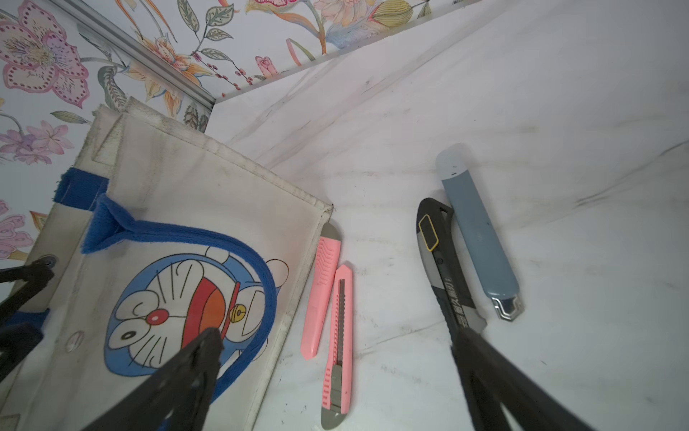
axial distance tip to the art knife at pixel column 491, row 264 (centimeters) ... 11.5
TCP lateral offset to the art knife at pixel column 491, row 264 (centimeters; positive means left) ... -14.2
